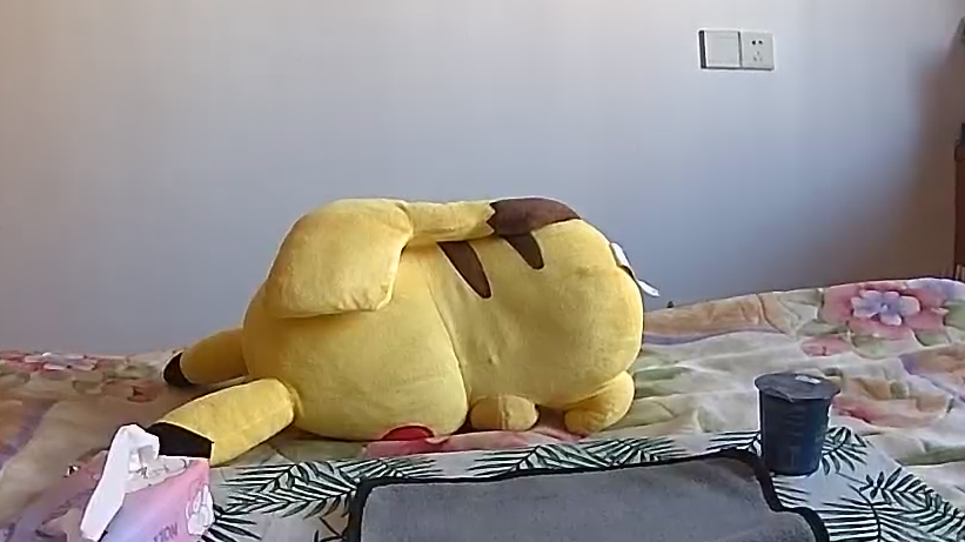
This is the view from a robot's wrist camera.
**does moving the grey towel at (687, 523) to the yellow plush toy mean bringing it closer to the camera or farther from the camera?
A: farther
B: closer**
A

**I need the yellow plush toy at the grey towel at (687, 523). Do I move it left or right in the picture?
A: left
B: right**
B

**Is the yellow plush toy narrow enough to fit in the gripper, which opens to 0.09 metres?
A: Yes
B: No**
B

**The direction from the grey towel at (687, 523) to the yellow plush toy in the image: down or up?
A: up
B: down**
A

